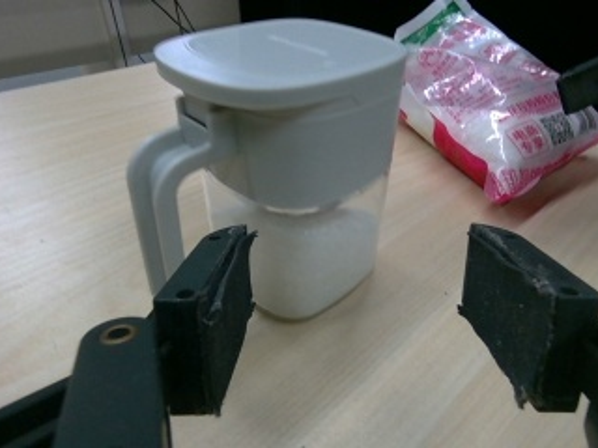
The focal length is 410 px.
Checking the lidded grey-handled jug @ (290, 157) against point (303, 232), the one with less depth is the lidded grey-handled jug @ (290, 157).
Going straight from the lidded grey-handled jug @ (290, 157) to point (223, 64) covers 37 mm.
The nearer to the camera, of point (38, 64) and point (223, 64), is point (223, 64).
